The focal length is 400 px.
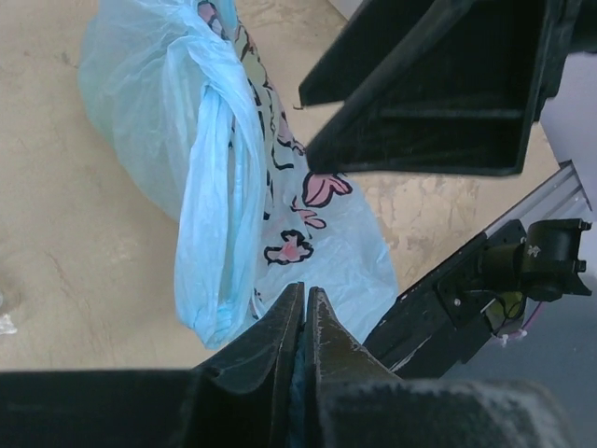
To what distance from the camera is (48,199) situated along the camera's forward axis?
0.35 m

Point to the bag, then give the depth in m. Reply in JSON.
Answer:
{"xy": [216, 177], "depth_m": 0.192}

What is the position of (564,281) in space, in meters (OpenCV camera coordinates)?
(0.288, 0.062, 0.409)

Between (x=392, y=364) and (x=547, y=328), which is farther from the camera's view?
(x=547, y=328)

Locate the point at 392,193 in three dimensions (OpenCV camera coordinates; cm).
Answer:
(12.0, -3.8, 50.4)

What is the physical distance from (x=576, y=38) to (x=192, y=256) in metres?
0.19

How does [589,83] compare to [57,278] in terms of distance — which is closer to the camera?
[57,278]

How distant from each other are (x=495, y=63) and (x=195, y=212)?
13.9cm

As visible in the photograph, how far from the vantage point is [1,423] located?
0.04 meters

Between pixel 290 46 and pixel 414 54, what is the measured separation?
0.38 m

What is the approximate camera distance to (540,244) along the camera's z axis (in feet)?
1.42

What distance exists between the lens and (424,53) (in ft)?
0.43

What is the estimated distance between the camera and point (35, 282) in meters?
0.34

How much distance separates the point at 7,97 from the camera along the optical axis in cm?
35.2

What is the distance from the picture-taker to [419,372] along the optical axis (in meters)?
0.47

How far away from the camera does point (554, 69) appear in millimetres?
147

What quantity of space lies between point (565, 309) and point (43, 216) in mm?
700

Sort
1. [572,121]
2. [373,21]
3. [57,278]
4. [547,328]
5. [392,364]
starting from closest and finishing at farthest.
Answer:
[373,21], [57,278], [392,364], [547,328], [572,121]
